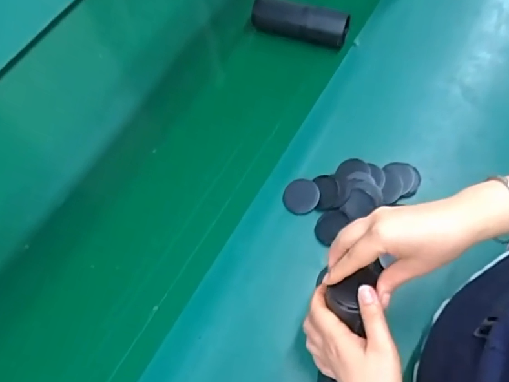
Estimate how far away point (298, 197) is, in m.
0.631
